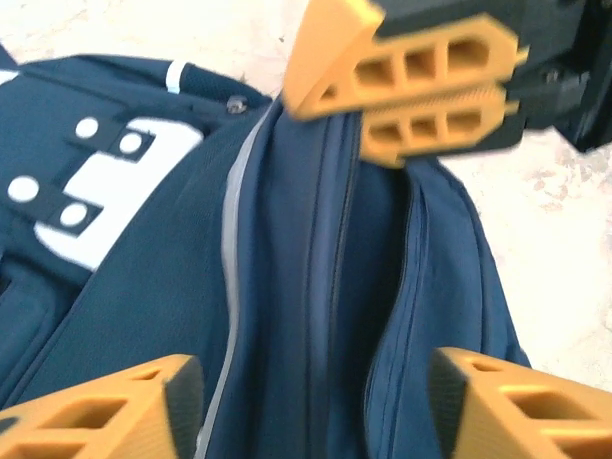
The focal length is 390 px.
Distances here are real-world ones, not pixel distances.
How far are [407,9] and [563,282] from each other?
0.347 metres

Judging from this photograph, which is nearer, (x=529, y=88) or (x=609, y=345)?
(x=529, y=88)

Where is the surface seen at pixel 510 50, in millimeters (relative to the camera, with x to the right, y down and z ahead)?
(47, -41, 89)

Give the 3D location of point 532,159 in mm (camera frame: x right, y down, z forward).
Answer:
(245, -75, 418)

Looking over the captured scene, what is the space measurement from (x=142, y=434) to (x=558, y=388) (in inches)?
2.87

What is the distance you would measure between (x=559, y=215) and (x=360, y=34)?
1.255 ft

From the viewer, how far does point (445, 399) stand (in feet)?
0.273

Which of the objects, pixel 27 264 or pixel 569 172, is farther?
pixel 569 172

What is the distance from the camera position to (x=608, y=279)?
352 millimetres

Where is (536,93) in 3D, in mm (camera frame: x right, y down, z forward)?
(65, -38, 109)

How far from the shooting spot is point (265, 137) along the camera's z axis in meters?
0.119

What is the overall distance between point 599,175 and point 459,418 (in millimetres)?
460

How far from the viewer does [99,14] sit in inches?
17.70

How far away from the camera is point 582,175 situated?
16.39 inches

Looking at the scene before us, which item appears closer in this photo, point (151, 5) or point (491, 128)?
point (491, 128)

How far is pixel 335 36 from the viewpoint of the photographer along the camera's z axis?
0.087 meters

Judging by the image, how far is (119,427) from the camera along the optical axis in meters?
0.062

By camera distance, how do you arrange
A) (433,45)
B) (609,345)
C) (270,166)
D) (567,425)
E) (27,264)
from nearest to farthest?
(567,425) < (433,45) < (270,166) < (27,264) < (609,345)

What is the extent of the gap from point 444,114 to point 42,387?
195mm

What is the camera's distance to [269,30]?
1.559 feet

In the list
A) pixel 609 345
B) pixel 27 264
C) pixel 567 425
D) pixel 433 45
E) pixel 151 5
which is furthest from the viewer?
pixel 151 5

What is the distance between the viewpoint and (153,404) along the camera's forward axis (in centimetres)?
6.9

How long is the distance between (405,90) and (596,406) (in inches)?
2.94
